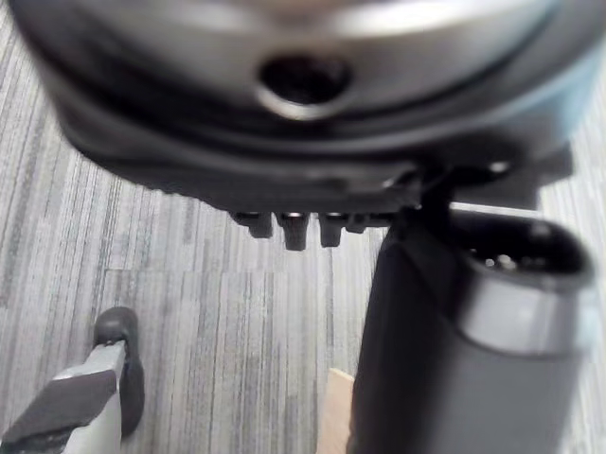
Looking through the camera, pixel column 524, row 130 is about 4.7cm away.
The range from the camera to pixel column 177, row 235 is 52.9cm.
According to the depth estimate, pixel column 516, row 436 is 4.4cm from the camera.
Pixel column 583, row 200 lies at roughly 84.9cm from the camera.
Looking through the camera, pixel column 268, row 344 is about 56.8cm away.
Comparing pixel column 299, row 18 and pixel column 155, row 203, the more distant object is pixel column 155, row 203.
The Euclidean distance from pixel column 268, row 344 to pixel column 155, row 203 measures 34.4cm.
